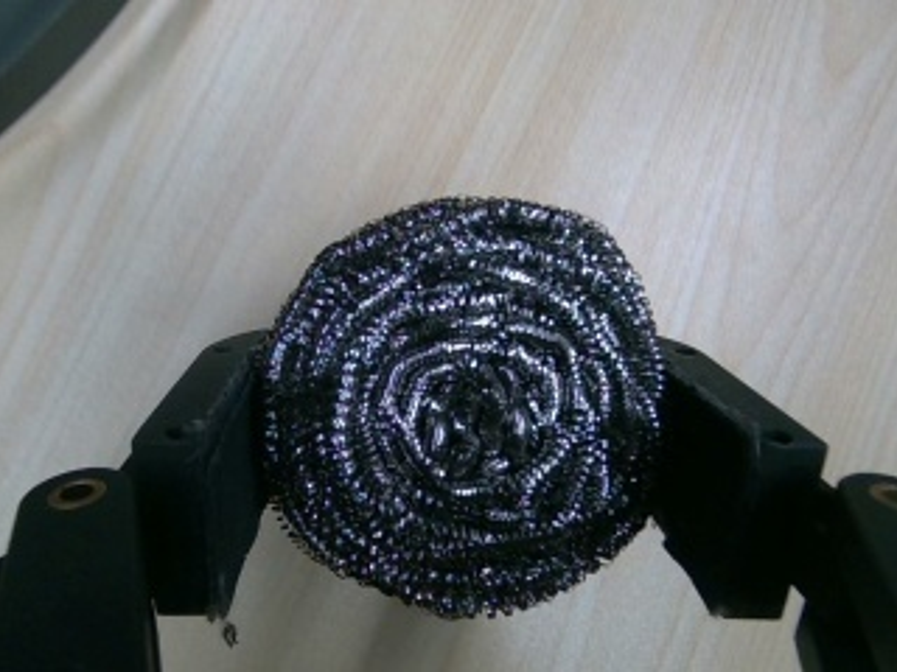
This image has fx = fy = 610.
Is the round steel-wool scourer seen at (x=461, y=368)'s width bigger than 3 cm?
Yes.

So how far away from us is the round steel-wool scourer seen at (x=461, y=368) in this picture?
7.7 cm.

